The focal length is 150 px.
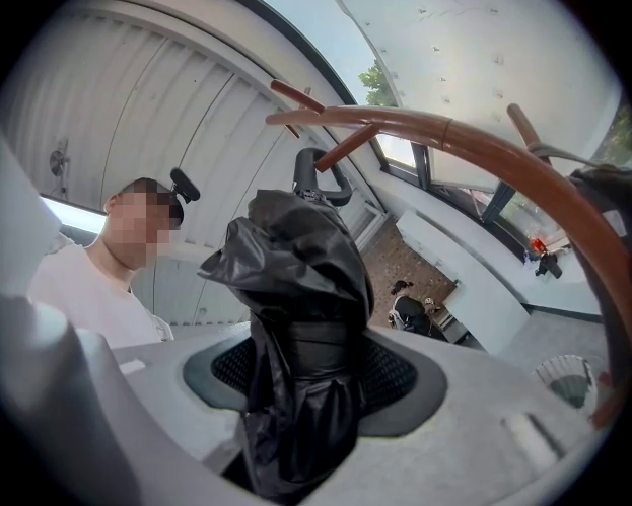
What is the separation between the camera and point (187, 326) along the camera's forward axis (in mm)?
2301

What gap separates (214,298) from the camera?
2275 millimetres

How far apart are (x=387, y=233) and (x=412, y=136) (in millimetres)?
3088

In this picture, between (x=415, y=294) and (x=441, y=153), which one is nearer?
(x=441, y=153)

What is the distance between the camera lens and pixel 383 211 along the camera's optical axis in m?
2.87

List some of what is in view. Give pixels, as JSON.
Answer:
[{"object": "handle", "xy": [311, 181]}, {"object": "pole", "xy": [478, 155]}]

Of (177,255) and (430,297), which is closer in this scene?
(177,255)

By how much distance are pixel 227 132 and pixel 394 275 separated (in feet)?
10.37

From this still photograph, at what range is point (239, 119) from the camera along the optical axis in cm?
103.2

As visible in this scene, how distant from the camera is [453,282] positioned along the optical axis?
200.2 centimetres

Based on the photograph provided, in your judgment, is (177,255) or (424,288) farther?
(424,288)

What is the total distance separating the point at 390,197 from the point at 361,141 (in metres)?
2.28

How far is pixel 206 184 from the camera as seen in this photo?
1242 millimetres

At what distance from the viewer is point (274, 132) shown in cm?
127.4

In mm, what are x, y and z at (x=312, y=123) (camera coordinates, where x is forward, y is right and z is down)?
(224, -5, -232)

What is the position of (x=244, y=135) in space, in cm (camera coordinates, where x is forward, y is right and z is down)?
(115.4, -66.8, -111.2)

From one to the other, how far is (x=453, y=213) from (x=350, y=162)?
4.541ft

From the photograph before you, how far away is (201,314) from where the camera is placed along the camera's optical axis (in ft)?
7.63
